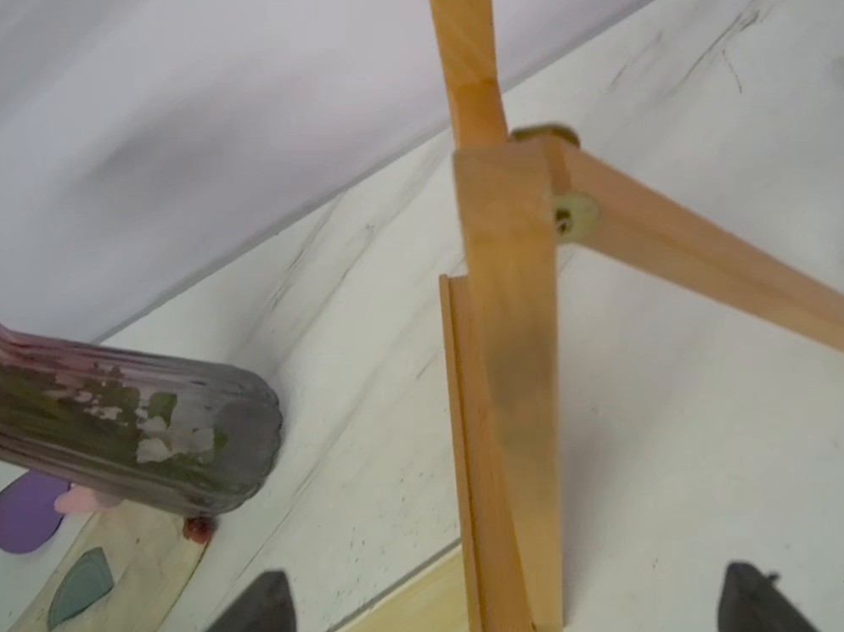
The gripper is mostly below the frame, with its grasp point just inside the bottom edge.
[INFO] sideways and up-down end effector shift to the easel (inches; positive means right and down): (0, -2)
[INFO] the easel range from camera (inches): 3
